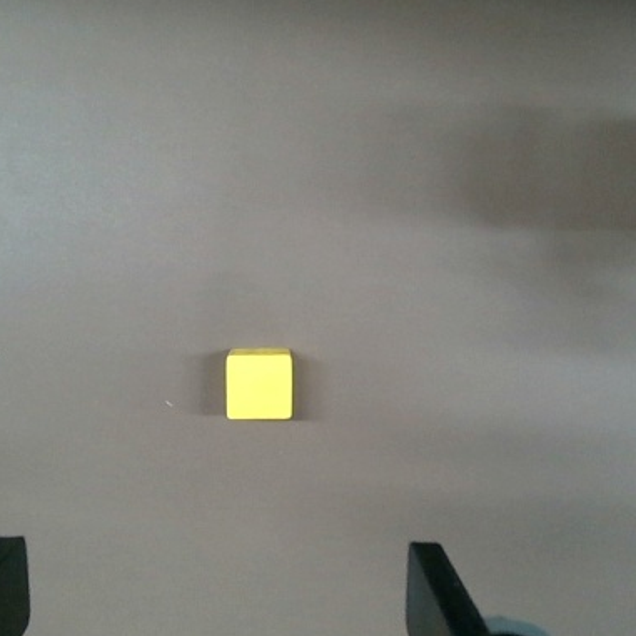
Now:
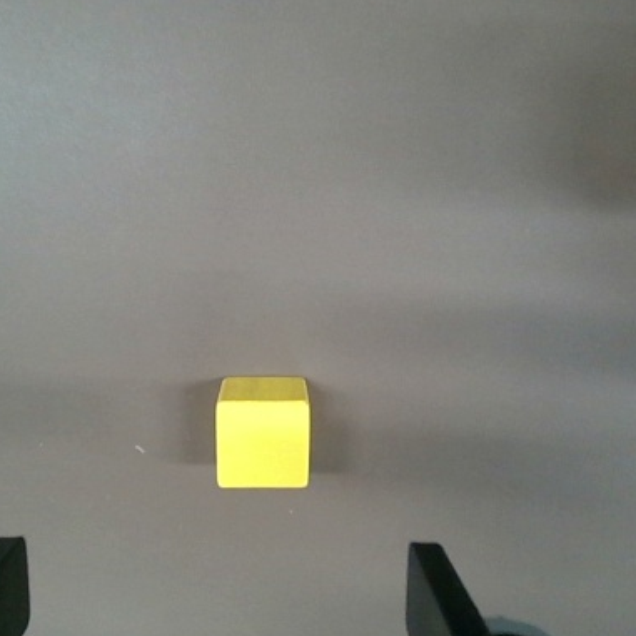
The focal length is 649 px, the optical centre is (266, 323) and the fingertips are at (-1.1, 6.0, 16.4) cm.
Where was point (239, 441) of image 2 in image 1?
[241, 385]
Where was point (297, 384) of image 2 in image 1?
[285, 351]
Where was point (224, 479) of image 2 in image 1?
[231, 413]
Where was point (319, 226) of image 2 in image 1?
[297, 240]
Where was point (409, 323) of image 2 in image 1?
[366, 308]
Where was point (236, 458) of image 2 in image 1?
[239, 397]
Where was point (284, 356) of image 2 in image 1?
[274, 333]
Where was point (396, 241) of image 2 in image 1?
[353, 250]
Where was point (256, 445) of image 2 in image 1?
[254, 388]
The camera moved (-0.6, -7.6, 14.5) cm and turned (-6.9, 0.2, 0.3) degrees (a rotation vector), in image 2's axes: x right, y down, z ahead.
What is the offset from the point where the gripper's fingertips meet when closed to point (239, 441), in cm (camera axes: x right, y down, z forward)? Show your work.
Same point in image 1: (241, 385)
Lens distortion: small
Corrected for the turn = (241, 385) rotated by (6.9, -0.2, -0.3) degrees = (239, 307)
Disparity in y = 307 - 441 = -134 px
Pixels from centre = 307 - 323 = -16 px
Depth = (focal length × move down - pixels from centre × move ahead) / disparity = (649 × (-7.6) - (-16) × 14.5) / (-134) = (-4932.4 - (-232)) / (-134) = -4700.4 / (-134) = 35.1 cm
Right of the camera = (x - centre x) × depth / focal length = (239 - 266) × 35.1 / 649 = -1.5 cm
Down from the camera = (y - centre y) × depth / focal length = (441 - 323) × 35.1 / 649 = 6.4 cm
From the fingertips = (right, down, depth) - fingertips = (-1.5, 6.4, 35.1) - (-1.1, 6.0, 16.4) = (-0.4, 0.4, 18.7) cm
Between the fingers? no
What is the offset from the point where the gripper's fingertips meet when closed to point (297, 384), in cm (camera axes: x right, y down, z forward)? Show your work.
Same point in image 1: (285, 351)
Lens distortion: small
Corrected for the turn = (285, 351) rotated by (6.9, -0.2, -0.3) degrees = (283, 273)
Disparity in y = 273 - 384 = -111 px
Pixels from centre = 273 - 323 = -50 px
Depth = (focal length × move down - pixels from centre × move ahead) / disparity = (649 × (-7.6) - (-50) × 14.5) / (-111) = (-4932.4 - (-725)) / (-111) = -4207.4 / (-111) = 37.9 cm
Right of the camera = (x - centre x) × depth / focal length = (297 - 266) × 37.9 / 649 = 1.8 cm
Down from the camera = (y - centre y) × depth / focal length = (384 - 323) × 37.9 / 649 = 3.6 cm
From the fingertips = (right, down, depth) - fingertips = (1.8, 3.6, 37.9) - (-1.1, 6.0, 16.4) = (2.9, -2.4, 21.5) cm
Between the fingers? no
